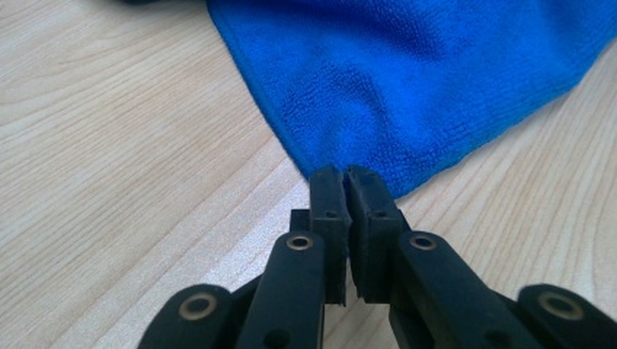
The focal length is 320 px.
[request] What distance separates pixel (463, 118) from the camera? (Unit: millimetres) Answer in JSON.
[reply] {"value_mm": 111}
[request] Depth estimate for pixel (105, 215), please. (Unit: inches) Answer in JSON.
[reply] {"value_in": 4.6}
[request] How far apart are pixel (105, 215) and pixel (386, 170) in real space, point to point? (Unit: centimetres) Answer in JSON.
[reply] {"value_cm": 10.4}
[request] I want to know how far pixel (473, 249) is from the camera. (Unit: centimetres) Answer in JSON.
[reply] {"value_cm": 11.3}
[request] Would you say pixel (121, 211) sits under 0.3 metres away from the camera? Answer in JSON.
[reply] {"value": true}
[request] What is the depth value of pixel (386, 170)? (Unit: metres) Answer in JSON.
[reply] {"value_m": 0.103}
